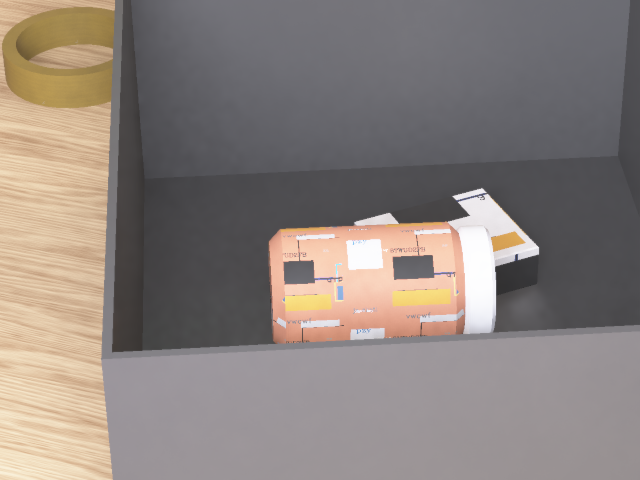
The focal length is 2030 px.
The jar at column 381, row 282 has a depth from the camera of 988 mm.
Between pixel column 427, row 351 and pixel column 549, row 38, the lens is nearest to pixel column 427, row 351.
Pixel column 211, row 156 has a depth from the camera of 1236 mm.
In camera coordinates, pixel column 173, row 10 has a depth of 1178 mm.
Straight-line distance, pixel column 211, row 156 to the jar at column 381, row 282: 275 mm.
